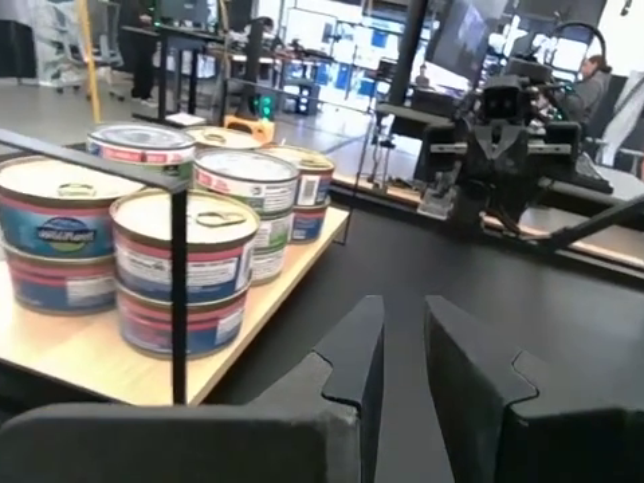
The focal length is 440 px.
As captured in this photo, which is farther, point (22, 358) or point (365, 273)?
point (365, 273)

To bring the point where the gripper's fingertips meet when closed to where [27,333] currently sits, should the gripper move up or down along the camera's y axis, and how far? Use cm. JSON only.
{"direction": "down", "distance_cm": 3.6}

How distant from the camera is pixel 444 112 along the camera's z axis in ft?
3.582

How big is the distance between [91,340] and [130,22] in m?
5.090

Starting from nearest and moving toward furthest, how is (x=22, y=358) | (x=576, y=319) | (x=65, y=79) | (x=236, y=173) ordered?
(x=22, y=358) < (x=236, y=173) < (x=576, y=319) < (x=65, y=79)

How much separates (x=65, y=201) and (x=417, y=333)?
0.324 metres

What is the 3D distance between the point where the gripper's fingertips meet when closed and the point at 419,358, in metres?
0.312

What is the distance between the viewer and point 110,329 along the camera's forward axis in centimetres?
29.4

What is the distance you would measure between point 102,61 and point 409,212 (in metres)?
5.121

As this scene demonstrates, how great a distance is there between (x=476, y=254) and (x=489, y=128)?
21.7 centimetres

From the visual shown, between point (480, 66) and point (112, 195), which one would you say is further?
point (480, 66)

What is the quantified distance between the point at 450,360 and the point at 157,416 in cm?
5.6

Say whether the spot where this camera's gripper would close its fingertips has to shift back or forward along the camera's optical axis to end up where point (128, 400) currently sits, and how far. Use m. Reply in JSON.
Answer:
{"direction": "forward", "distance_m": 0.136}

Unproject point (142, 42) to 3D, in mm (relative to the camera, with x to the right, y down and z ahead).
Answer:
(-1797, -2014, 4551)

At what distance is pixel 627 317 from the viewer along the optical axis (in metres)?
0.550

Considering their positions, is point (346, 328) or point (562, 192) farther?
point (562, 192)

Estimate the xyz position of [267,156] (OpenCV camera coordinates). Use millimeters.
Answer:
(-49, -79, 409)

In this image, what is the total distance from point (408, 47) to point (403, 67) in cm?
4.9

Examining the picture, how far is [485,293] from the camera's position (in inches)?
21.46

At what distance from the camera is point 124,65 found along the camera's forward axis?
15.587 ft

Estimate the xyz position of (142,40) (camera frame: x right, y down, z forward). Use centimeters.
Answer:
(-179.4, -202.4, 454.3)

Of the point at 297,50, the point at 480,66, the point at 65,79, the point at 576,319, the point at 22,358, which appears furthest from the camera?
the point at 65,79

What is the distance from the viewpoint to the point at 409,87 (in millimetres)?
1128

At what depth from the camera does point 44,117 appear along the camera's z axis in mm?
4006

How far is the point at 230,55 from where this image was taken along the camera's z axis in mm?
4253

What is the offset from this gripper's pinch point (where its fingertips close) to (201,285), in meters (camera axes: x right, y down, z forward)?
(-0.089, 0.005, 0.152)

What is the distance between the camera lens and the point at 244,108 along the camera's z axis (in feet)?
14.359
